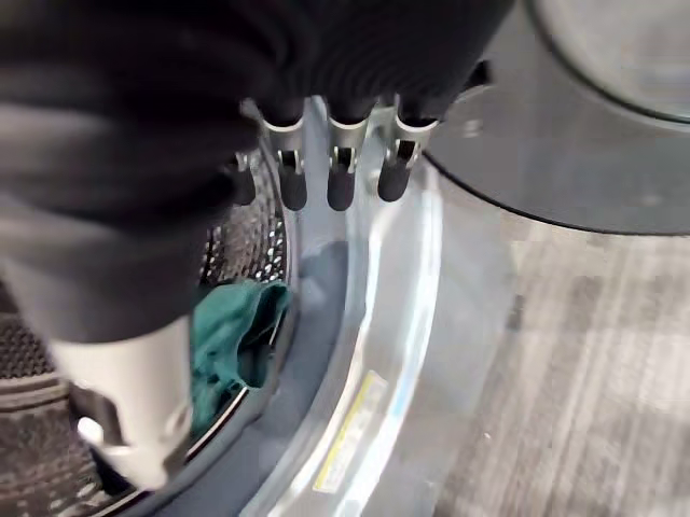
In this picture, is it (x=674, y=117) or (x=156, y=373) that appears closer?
(x=156, y=373)

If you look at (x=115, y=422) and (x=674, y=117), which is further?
(x=674, y=117)

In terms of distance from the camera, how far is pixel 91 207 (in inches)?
1.89

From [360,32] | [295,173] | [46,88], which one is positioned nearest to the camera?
[46,88]

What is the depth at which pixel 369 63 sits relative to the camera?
69 millimetres

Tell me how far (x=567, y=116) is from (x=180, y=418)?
0.232 meters

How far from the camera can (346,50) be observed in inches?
2.54

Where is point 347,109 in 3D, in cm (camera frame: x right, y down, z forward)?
(0.4, -5.8, 11.6)

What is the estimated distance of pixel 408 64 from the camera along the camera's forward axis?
72 mm

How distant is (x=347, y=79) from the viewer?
0.236 feet

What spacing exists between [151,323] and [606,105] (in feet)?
0.783

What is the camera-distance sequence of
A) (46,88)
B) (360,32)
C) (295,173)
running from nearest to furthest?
1. (46,88)
2. (360,32)
3. (295,173)

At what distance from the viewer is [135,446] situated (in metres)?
0.079

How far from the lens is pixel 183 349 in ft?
0.245

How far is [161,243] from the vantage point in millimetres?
56

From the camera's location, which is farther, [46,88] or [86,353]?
[86,353]

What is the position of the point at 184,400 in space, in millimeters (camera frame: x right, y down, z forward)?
(-37, 30, 82)

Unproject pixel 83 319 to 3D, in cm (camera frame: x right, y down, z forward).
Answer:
(-4.3, 0.7, 5.8)

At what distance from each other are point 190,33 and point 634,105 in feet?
0.758

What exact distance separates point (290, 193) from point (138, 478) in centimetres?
14.0

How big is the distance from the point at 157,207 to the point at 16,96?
0.78 inches

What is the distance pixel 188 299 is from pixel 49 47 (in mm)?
43

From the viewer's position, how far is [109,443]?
0.077 meters
